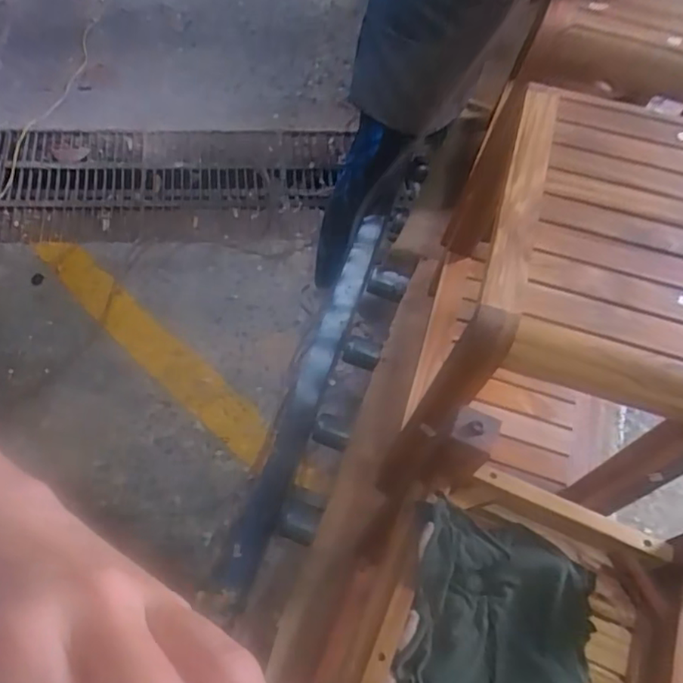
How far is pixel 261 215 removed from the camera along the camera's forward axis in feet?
6.624

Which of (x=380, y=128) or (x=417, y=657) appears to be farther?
(x=380, y=128)

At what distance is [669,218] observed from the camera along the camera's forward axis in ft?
2.825

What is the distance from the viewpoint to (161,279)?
5.865ft

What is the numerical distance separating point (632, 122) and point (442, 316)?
14.87 inches

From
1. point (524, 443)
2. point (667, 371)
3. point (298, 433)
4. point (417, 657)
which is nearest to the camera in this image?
point (417, 657)

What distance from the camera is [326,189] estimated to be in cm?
209.6

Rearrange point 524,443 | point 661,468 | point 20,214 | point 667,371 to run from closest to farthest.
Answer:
point 667,371
point 661,468
point 524,443
point 20,214

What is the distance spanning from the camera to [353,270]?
141.3 cm

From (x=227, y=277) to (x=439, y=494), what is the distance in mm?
1344

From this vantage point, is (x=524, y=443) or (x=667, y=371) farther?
(x=524, y=443)

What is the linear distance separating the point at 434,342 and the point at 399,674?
657 millimetres

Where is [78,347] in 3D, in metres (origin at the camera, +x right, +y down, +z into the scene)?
(-0.750, 0.017, 1.583)

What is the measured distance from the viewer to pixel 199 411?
1.564 metres

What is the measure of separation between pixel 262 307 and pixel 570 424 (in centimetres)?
97.6

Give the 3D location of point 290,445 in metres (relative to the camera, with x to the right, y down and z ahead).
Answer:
(-0.112, 0.213, 1.187)

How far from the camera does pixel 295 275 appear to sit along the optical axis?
1.890 meters

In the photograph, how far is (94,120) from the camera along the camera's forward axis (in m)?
2.198

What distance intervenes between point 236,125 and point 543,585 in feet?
6.741

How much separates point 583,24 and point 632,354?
0.656m

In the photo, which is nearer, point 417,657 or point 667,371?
point 417,657

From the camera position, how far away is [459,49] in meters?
1.225

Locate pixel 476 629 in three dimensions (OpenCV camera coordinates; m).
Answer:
(0.130, 0.296, 0.616)
